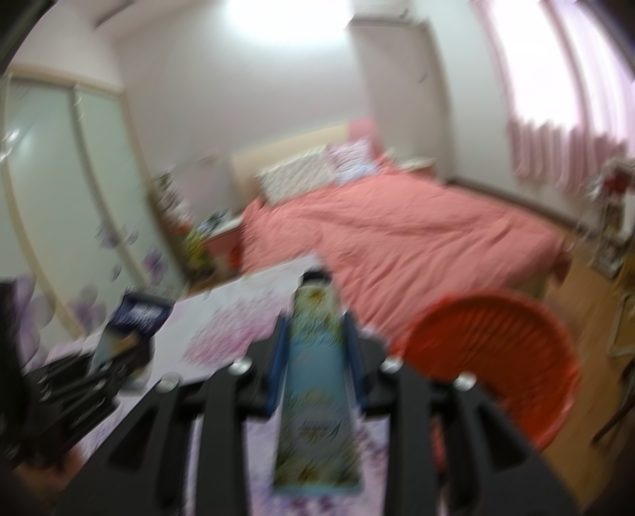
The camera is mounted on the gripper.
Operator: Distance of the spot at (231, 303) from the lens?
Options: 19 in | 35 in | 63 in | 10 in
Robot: 19 in
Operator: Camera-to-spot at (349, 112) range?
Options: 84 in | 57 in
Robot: 84 in
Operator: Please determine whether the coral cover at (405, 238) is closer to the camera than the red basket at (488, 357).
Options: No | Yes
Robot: No
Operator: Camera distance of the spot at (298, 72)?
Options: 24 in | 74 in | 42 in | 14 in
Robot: 74 in
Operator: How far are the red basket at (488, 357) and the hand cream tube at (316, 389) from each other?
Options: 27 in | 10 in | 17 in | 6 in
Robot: 17 in
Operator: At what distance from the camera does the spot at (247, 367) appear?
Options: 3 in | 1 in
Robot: 3 in
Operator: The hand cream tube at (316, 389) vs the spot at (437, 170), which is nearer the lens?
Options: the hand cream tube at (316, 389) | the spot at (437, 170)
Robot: the hand cream tube at (316, 389)
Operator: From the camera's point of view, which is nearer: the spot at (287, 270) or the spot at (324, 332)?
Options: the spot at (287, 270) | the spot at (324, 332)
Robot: the spot at (324, 332)
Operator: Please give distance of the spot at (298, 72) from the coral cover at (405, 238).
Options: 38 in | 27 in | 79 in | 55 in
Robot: 79 in
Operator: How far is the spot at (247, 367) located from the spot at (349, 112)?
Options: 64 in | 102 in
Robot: 102 in
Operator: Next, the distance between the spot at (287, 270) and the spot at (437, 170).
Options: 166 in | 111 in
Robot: 111 in
